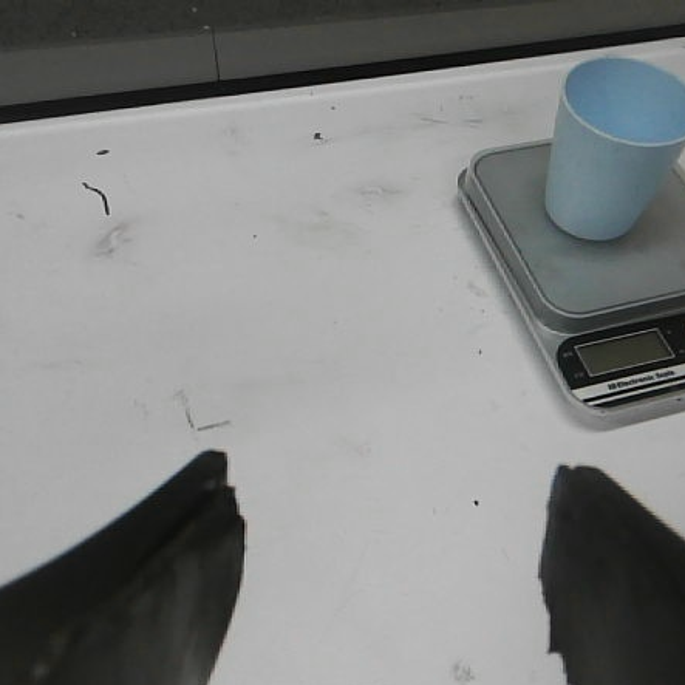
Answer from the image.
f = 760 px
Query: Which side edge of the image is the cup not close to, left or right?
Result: left
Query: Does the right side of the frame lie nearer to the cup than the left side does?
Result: yes
